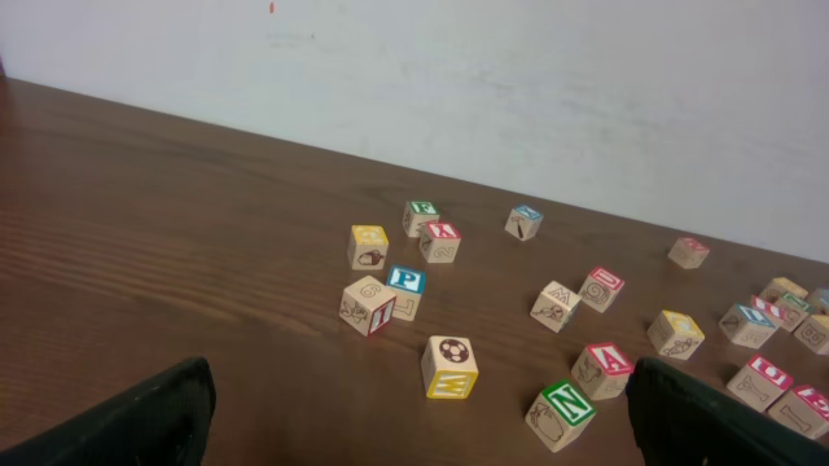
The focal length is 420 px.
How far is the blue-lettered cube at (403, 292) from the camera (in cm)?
34.3
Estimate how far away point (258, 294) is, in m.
0.33
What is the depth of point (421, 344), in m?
0.33
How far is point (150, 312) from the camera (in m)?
0.29
